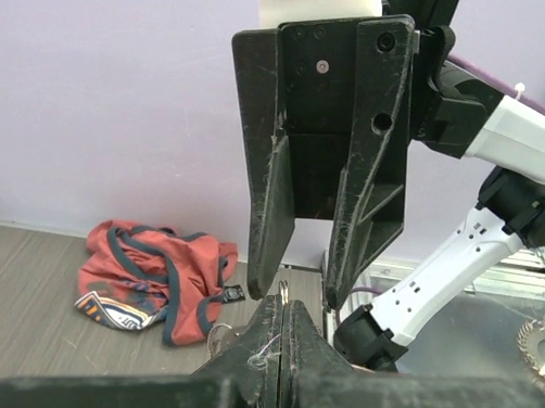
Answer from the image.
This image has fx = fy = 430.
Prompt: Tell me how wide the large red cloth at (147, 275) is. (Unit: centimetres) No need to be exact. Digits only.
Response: 23

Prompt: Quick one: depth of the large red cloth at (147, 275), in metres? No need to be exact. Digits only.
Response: 0.70

